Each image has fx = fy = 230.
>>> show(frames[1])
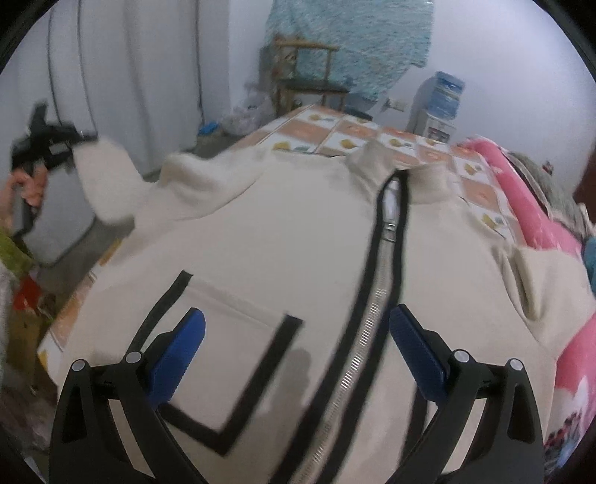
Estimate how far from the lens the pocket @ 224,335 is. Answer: About 0.168 m
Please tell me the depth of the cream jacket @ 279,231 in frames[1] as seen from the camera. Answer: About 0.241 m
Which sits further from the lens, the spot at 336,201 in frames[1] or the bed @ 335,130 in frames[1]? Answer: The bed @ 335,130 in frames[1]
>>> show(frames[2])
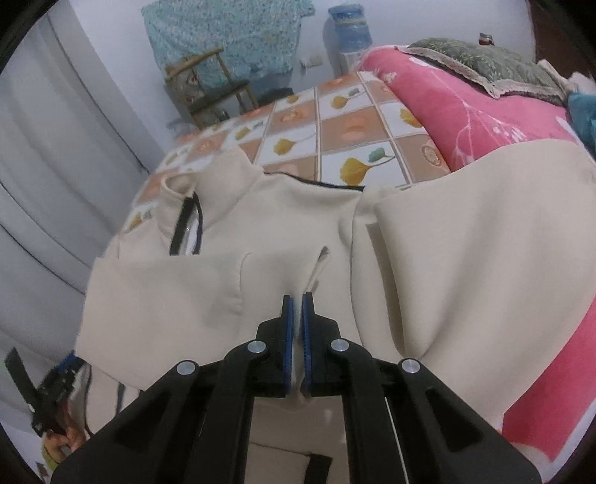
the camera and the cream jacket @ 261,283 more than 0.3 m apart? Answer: No
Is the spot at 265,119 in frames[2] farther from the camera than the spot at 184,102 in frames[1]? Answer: No
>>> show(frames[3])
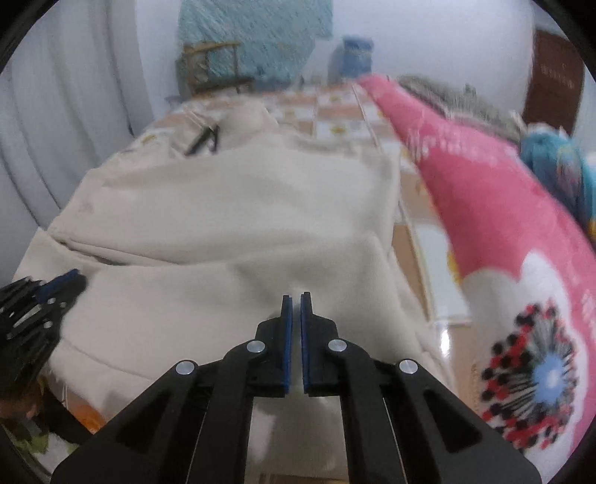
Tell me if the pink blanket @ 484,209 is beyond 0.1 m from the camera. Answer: Yes
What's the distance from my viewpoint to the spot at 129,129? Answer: About 1.347 m
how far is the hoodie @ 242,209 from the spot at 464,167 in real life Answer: About 0.268 m
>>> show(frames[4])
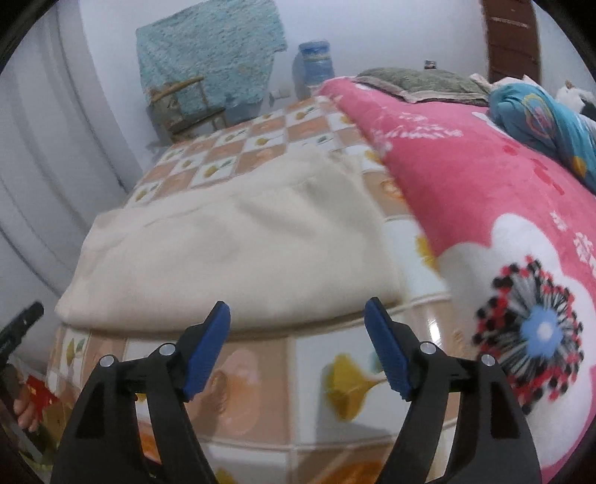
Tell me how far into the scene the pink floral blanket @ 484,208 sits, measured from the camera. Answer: About 0.170 m
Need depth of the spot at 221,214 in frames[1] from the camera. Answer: About 0.250 m
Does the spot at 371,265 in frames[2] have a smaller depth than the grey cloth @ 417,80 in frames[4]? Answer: Yes
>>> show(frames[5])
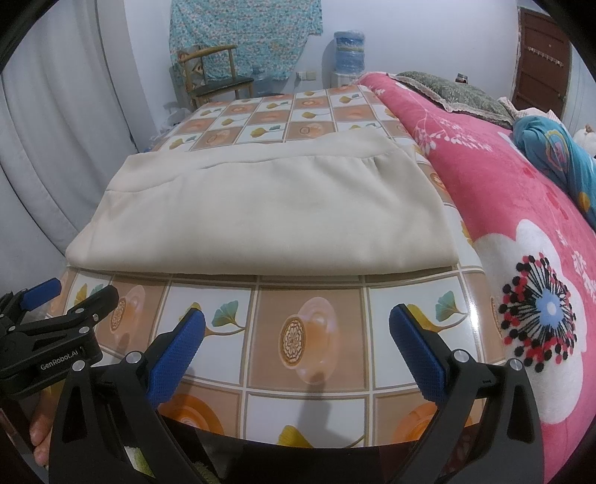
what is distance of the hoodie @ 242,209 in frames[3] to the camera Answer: About 0.188 m
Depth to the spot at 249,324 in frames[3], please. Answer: About 0.130 m
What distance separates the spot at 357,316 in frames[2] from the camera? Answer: About 0.146 m
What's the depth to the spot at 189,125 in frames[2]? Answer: About 1.552 m
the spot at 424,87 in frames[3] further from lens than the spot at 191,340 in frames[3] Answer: Yes
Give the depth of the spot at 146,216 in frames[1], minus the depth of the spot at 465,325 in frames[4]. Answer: 0.102 m
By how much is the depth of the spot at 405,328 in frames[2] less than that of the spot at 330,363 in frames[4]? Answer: 0.035 m
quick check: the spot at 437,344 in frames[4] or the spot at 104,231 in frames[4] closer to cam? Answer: The spot at 437,344 in frames[4]
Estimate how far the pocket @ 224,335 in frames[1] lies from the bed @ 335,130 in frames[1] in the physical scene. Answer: About 0.463 m
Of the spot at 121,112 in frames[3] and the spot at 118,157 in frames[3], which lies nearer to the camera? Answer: The spot at 118,157 in frames[3]
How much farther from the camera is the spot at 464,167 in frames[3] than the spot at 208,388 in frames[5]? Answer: 0.064 m
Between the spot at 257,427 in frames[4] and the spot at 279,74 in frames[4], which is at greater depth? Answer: The spot at 279,74 in frames[4]
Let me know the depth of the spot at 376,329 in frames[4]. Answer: About 0.095 m
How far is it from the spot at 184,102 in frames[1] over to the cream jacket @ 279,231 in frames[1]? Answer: About 1.458 m
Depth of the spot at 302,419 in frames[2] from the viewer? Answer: About 0.110 m
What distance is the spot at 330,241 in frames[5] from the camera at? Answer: About 0.195 m
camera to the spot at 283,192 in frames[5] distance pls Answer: About 0.223 m
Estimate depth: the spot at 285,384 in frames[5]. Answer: About 0.156 m
